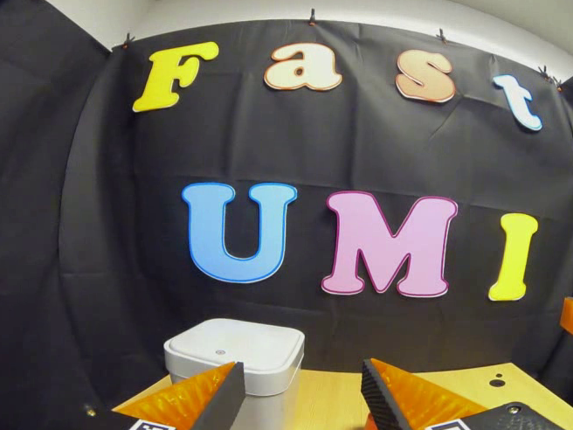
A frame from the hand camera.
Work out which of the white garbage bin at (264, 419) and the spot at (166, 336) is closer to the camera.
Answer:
white garbage bin at (264, 419)
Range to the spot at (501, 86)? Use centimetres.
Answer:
65.6
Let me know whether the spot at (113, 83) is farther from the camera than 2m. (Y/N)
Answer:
N
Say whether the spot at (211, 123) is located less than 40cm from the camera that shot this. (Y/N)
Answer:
N
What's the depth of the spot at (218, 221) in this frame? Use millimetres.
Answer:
790
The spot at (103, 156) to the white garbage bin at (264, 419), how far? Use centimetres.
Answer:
98.4
